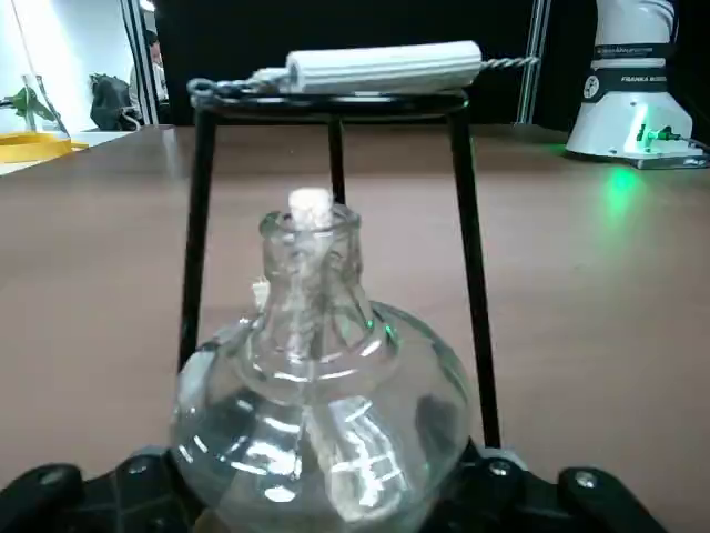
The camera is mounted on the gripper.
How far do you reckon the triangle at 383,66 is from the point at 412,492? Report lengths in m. 0.099
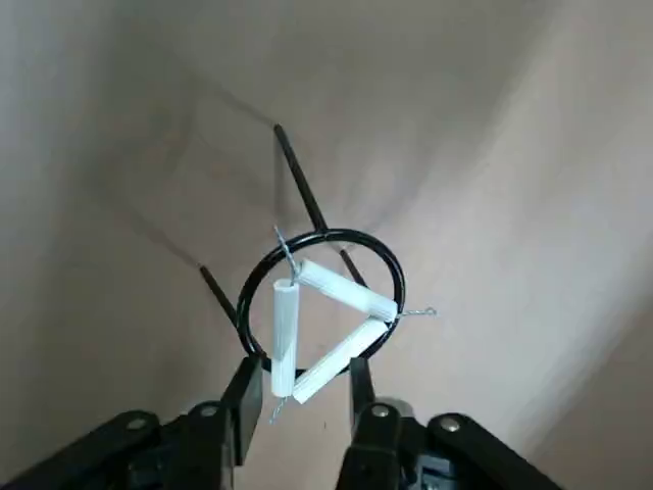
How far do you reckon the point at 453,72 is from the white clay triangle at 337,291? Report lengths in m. 0.213
